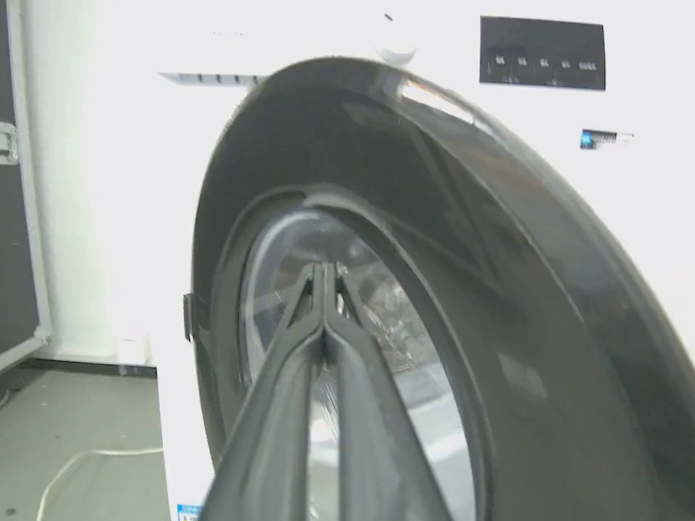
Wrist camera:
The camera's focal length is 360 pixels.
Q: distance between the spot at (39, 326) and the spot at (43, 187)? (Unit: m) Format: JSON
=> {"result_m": 0.408}
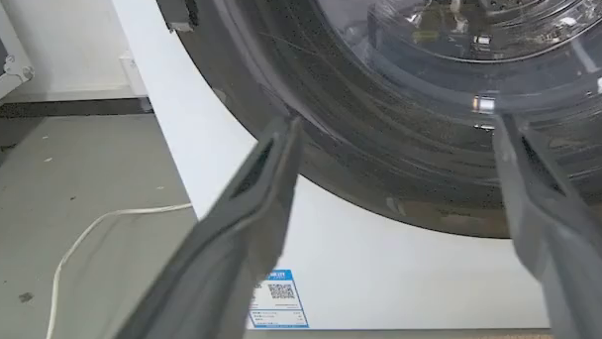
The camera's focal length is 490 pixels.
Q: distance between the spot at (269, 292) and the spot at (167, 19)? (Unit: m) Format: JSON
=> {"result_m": 0.343}
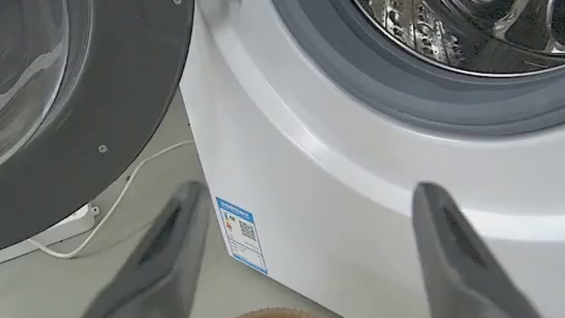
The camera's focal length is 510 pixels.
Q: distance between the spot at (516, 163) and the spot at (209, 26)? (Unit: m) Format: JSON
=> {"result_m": 0.314}
